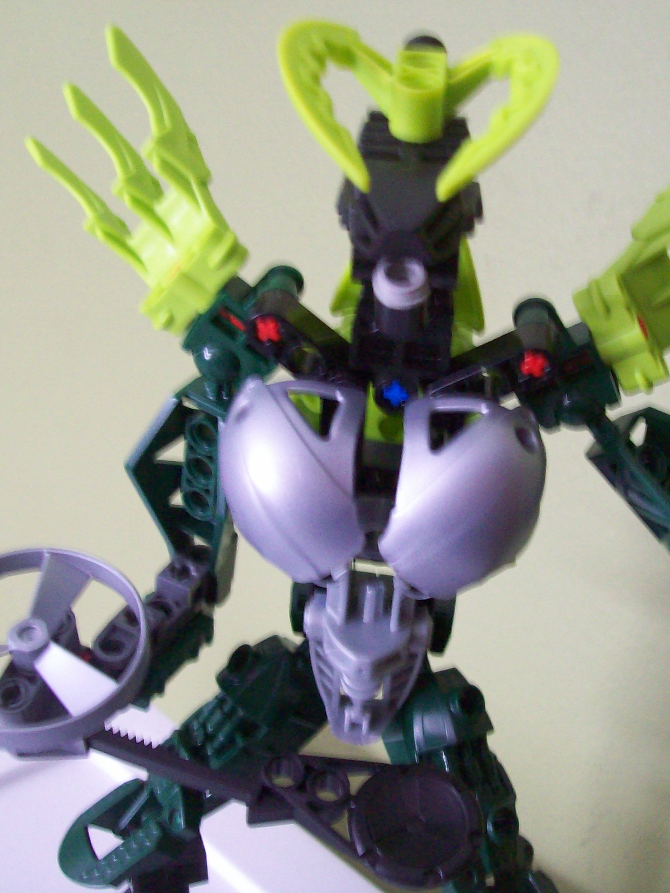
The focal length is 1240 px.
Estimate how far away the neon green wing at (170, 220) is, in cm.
24.5
